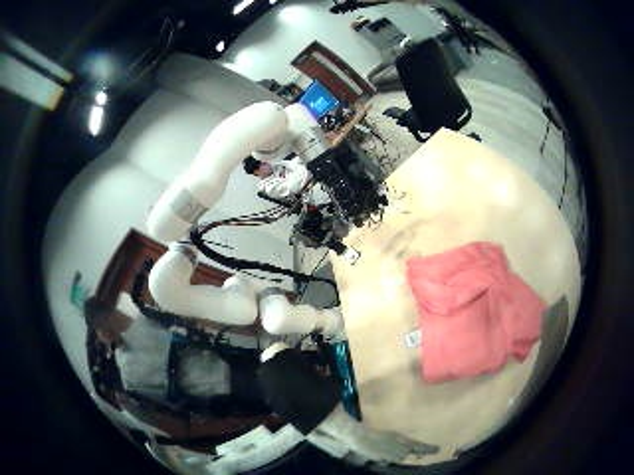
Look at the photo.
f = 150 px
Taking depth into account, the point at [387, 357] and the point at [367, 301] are 18cm apart.
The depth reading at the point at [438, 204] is 36cm.
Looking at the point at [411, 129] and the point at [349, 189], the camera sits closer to the point at [349, 189].
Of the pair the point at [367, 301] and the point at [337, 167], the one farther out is the point at [367, 301].
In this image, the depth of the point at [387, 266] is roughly 44cm.
